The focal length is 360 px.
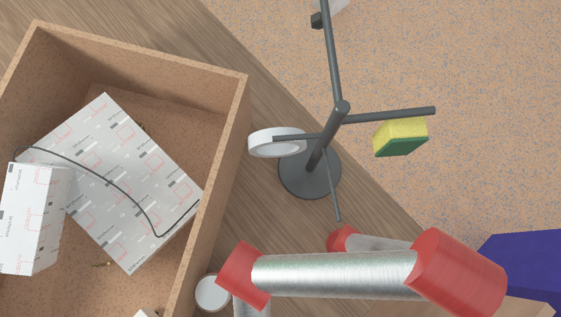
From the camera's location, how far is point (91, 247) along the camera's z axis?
761 mm

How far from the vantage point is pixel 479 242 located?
5.479 ft

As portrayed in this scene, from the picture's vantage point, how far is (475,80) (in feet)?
6.178

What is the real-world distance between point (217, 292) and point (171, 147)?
1.146 ft

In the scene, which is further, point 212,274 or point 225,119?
point 225,119

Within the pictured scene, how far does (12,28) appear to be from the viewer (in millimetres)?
885

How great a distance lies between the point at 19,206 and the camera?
0.558m

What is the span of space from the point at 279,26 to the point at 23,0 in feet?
4.036

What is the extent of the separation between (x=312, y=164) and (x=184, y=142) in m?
0.302

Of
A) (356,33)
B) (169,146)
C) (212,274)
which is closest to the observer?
(212,274)

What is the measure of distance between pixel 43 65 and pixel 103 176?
9.62 inches

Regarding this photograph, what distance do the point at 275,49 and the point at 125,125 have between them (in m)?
1.315

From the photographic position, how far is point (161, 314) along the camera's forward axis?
0.734 meters

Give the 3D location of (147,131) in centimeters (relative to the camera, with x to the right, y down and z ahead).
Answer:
(-30.6, -6.1, 83.1)

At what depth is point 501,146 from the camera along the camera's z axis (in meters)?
1.796

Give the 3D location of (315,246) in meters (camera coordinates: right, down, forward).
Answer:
(0.077, 0.190, 0.785)

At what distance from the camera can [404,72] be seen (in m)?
1.875

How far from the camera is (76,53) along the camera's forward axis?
28.40 inches

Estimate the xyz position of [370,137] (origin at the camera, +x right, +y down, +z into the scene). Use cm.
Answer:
(44.3, -10.2, 177.6)

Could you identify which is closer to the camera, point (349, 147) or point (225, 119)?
point (225, 119)

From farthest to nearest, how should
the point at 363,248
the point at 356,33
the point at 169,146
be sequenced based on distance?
the point at 356,33
the point at 169,146
the point at 363,248

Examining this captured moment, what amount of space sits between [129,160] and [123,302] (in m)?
0.298
